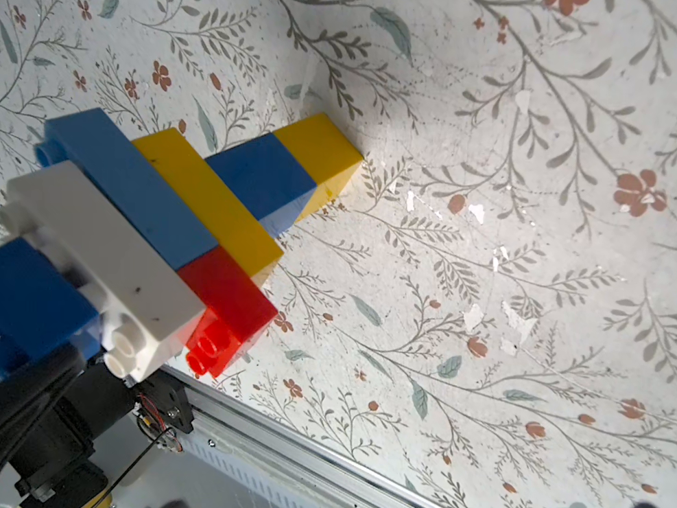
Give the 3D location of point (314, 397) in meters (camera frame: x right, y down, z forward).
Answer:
(-0.016, 0.105, 0.369)

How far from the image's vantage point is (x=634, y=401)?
204 millimetres

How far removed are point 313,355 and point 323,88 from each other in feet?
0.594

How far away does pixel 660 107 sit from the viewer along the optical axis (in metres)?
0.151

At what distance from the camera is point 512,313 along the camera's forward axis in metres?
0.226

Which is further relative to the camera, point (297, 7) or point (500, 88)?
point (297, 7)

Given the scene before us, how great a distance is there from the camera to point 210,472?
567mm

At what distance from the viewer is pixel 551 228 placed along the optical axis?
0.638 ft

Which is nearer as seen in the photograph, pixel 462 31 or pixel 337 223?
pixel 462 31

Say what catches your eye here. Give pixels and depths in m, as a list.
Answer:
- blue building block (172,204): 0.166 m

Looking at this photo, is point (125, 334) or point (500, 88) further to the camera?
point (500, 88)

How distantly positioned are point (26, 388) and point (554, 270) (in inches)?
7.56

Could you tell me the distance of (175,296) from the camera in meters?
0.149

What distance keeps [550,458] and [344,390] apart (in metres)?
0.150

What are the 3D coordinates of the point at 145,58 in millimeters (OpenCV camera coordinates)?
(-116, -113, 314)

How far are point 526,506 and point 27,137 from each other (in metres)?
0.492

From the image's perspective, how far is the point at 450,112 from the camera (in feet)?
0.665

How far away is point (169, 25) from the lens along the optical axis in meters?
0.288
